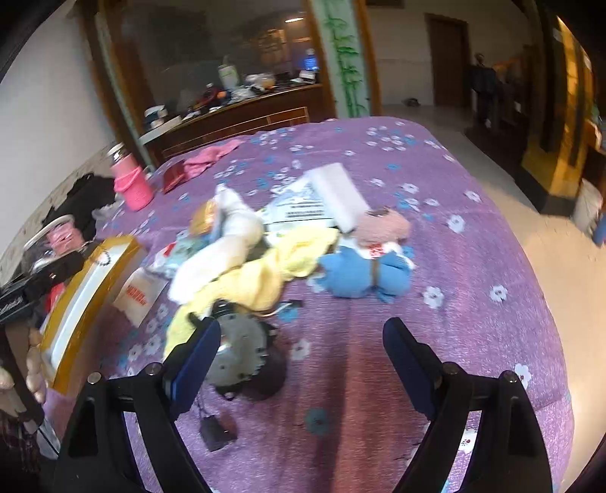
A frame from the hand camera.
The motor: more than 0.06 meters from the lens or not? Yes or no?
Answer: yes
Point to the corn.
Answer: corn not found
